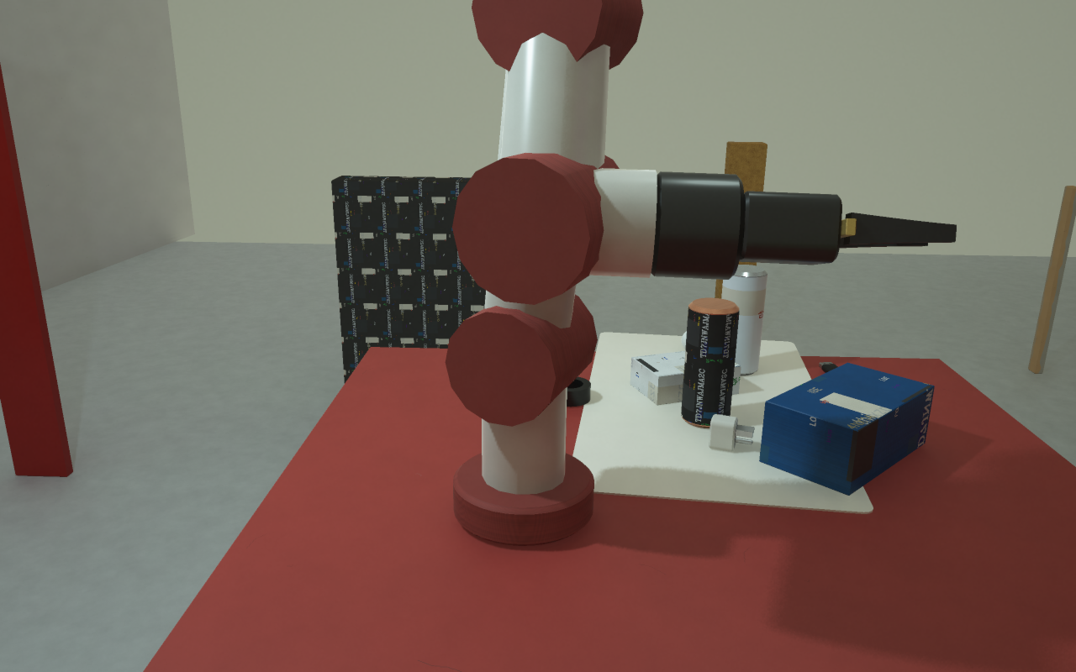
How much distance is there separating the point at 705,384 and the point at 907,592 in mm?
310

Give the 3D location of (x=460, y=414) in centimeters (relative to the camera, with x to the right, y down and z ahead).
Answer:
(-8.7, 8.8, 93.8)

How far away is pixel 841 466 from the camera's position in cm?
76.4

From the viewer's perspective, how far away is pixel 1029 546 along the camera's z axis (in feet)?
2.265

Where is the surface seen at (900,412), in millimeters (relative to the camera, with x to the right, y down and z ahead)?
(349, 74, 804)

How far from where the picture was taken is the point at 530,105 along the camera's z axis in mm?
549

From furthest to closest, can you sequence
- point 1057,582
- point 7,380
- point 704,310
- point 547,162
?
point 7,380, point 704,310, point 1057,582, point 547,162

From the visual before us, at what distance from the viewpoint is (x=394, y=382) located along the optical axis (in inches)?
40.52

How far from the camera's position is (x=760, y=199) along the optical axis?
1.710 feet

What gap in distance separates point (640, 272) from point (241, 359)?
3081 millimetres

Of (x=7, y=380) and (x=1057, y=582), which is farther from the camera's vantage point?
(x=7, y=380)

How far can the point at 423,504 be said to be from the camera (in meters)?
0.746

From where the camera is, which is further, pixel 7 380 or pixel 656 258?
pixel 7 380

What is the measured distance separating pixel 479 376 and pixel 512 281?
14.0cm

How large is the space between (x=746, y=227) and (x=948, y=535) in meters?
0.369

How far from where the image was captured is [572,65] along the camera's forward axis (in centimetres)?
55.2

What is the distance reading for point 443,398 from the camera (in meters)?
0.982
